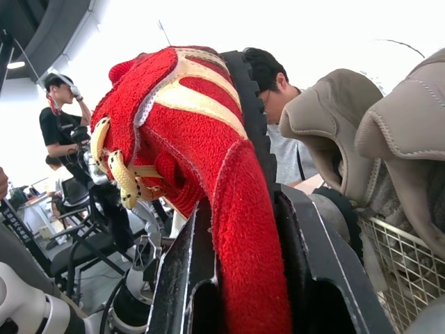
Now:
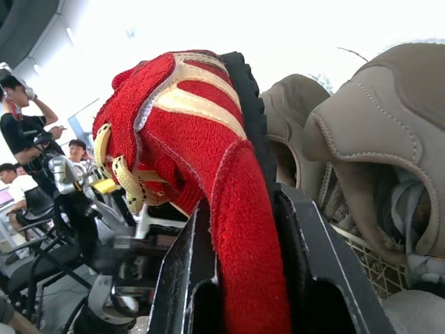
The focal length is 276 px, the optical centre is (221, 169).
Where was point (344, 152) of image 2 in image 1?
[405, 150]
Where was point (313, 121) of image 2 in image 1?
[371, 119]
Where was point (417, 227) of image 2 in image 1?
out of view
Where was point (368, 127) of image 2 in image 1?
[431, 125]
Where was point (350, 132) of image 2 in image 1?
[410, 130]
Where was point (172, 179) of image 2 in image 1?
on the gripper
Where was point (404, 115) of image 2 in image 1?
out of view
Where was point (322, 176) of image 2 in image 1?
[370, 171]
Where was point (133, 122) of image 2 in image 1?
moved
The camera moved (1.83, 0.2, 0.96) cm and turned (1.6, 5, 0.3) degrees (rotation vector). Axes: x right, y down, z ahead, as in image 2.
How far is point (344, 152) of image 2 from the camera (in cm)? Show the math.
Same point in image 1: (405, 150)
Lens distortion: small
Corrected for the turn = (405, 150) rotated by (-1.6, -5, -0.3) degrees = (372, 158)
Shift in x = 372 - 344 = 28 px
Pixels from centre = 372 - 221 = 151 px
Depth = (focal length * move right - pixels from centre * move ahead) / shift = (276 * 1.83 - 151 * 0.96) / 28 = (505.08 - 144.96) / 28 = 360.12 / 28 = 12.9 cm
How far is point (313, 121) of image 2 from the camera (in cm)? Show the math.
Same point in image 1: (371, 119)
Lens distortion: small
Corrected for the turn = (371, 119) rotated by (-1.6, -5, -0.3) degrees = (340, 128)
Shift in x = 340 - 313 = 27 px
Pixels from centre = 340 - 221 = 119 px
Depth = (focal length * move right - pixels from centre * move ahead) / shift = (276 * 1.83 - 119 * 0.96) / 27 = (505.08 - 114.24) / 27 = 390.84 / 27 = 14.5 cm
